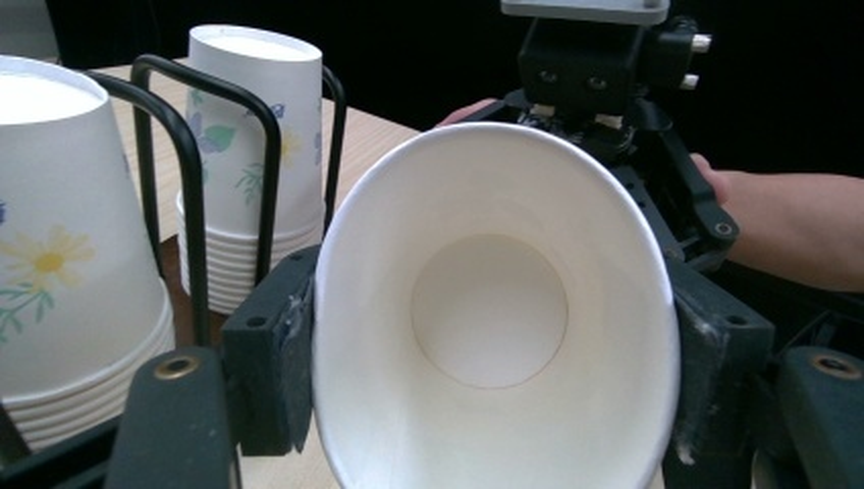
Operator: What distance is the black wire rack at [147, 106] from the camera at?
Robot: 14.4 centimetres
